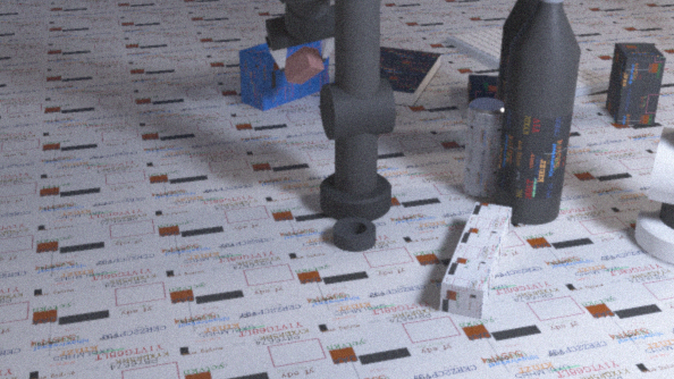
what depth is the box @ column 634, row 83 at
About 1.431 m
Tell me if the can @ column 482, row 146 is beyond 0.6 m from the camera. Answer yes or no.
Yes
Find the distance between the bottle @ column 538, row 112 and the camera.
About 1.099 m
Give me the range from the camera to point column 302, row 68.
About 1.384 m
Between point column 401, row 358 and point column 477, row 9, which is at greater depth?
Point column 477, row 9
